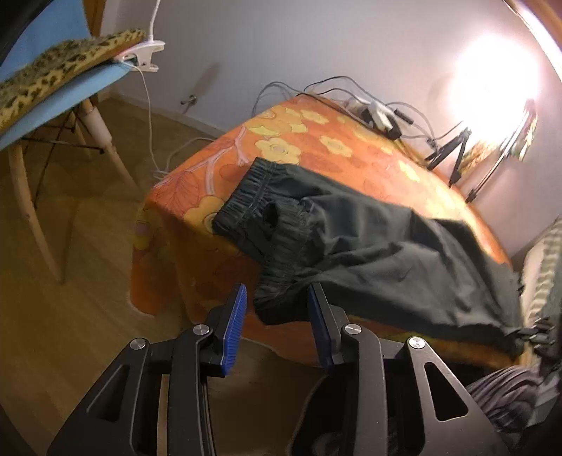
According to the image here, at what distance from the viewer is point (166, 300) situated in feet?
1.203

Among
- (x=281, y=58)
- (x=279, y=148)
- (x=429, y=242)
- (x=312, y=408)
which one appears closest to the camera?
(x=429, y=242)

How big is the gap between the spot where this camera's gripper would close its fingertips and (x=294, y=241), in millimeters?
40

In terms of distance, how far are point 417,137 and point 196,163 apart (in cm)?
65.9

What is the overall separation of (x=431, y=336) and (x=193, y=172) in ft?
0.984

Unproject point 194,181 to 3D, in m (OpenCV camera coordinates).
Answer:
(-0.083, -0.052, 0.204)

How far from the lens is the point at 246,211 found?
180mm

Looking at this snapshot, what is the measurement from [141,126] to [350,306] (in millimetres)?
1054

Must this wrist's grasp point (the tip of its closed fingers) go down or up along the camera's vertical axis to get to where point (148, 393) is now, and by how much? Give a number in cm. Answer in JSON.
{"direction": "down", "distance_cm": 1.8}

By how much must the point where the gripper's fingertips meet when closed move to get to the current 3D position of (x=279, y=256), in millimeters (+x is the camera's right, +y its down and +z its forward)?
(2, -18, 20)

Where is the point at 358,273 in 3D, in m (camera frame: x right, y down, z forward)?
(0.061, 0.031, 0.150)

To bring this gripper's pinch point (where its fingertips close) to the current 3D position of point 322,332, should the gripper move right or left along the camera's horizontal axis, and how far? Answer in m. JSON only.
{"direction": "right", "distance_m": 0.018}

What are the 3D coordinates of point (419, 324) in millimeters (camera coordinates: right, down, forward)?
(130, 84, 151)

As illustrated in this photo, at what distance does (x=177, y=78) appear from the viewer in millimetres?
688

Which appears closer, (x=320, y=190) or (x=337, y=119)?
(x=320, y=190)

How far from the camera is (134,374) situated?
0.046m

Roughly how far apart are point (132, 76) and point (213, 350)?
1.309 metres

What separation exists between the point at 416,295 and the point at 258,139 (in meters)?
0.274

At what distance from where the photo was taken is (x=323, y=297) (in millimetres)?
98

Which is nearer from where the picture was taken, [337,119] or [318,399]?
[318,399]

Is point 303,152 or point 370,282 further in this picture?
point 303,152

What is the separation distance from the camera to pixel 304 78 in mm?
564

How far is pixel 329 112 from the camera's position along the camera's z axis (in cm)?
46.9

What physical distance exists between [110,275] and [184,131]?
68.1cm

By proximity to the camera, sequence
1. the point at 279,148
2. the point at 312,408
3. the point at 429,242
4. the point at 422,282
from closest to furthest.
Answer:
1. the point at 422,282
2. the point at 429,242
3. the point at 279,148
4. the point at 312,408

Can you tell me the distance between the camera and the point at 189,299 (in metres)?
0.279

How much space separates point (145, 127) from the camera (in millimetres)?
761
